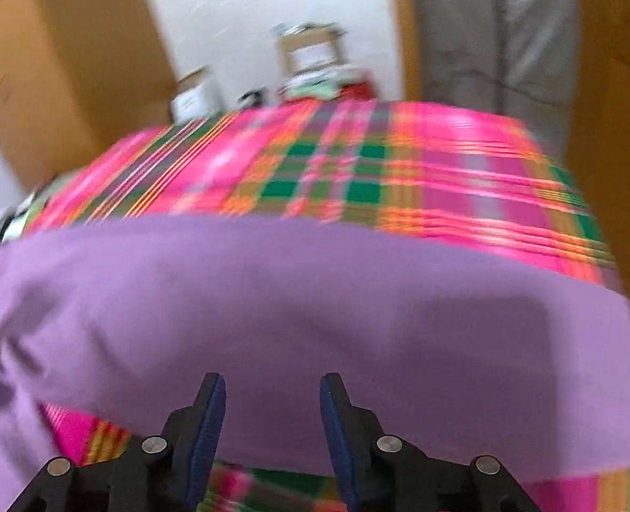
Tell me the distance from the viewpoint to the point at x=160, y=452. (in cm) 6.4 cm.
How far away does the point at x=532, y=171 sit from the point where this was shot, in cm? It's about 28.2 cm away.
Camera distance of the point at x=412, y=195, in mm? The point at x=412, y=195 sits about 270 mm away.
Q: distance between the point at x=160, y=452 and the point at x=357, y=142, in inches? approx 13.7 in
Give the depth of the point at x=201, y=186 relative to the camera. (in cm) It's about 33.6 cm away.
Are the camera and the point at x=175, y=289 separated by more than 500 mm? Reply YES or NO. NO
